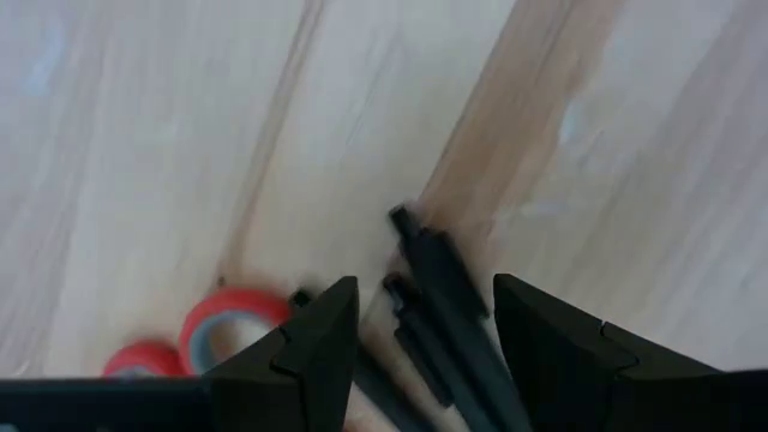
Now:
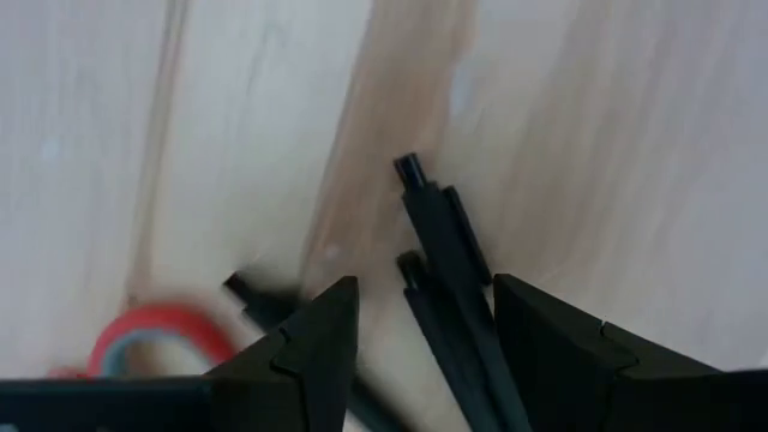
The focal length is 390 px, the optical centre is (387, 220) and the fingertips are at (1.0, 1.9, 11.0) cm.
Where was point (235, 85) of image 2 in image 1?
[356, 92]
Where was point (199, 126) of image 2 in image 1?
[314, 127]
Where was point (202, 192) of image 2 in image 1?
[303, 189]
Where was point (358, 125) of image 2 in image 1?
[467, 142]
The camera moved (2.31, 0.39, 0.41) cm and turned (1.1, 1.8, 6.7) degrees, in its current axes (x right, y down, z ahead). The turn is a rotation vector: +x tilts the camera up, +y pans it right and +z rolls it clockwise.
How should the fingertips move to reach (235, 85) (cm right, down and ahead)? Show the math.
In image 1: (356, 92)
Lens distortion: small
Without the rotation = (356, 92) rotated by (-1.1, -1.8, -6.7) degrees = (330, 105)
Disparity in x = 330 - 235 = 95 px
Pixels from centre = 330 - 387 = -57 px
Depth = (focal length * move right - pixels from centre * move ahead) / disparity = (390 * 2.31 - (-57) * 0.41) / 95 = (900.9 - (-23.37)) / 95 = 924.27 / 95 = 9.7 cm
Right of the camera = (x - centre x) * depth / focal length = (235 - 387) * 9.7 / 390 = -3.8 cm
Down from the camera = (y - centre y) * depth / focal length = (85 - 220) * 9.7 / 390 = -3.4 cm
From the fingertips = (right, down, depth) - fingertips = (-3.8, -3.4, 9.7) - (1.0, 1.9, 11.0) = (-4.8, -5.3, -1.3) cm
Would the fingertips close on that exact spot? no
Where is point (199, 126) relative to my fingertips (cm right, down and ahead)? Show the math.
In image 1: (314, 127)
Lens distortion: small
Without the rotation = (314, 127) rotated by (-1.1, -1.8, -6.7) degrees = (292, 144)
Disparity in x = 292 - 199 = 93 px
Pixels from centre = 292 - 387 = -95 px
Depth = (focal length * move right - pixels from centre * move ahead) / disparity = (390 * 2.31 - (-95) * 0.41) / 93 = (900.9 - (-38.95)) / 93 = 939.85 / 93 = 10.1 cm
Right of the camera = (x - centre x) * depth / focal length = (199 - 387) * 10.1 / 390 = -4.9 cm
Down from the camera = (y - centre y) * depth / focal length = (126 - 220) * 10.1 / 390 = -2.4 cm
From the fingertips = (right, down, depth) - fingertips = (-4.9, -2.4, 10.1) - (1.0, 1.9, 11.0) = (-5.9, -4.3, -0.9) cm
Would the fingertips close on that exact spot? no
